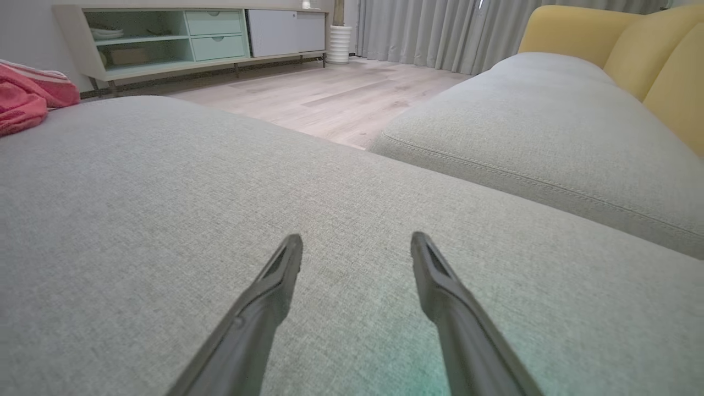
In the real scene, the point at (214, 96) and the point at (395, 249) are separated by 80.6 in, point to point.
The camera's distance to the point at (395, 249) comes out to 6.3 in.
The point at (641, 23) appears at a camera distance of 51.6 in.
Along the camera's viewing axis, the point at (591, 192) is 13.1 in out.
The camera is separated from the point at (495, 344) by 2.5 in.
The depth of the point at (162, 197) is 7.4 in.
The camera is separated from the point at (494, 213) by 8.2 in.
The distance from the camera to the point at (214, 96) is 69.9 in.
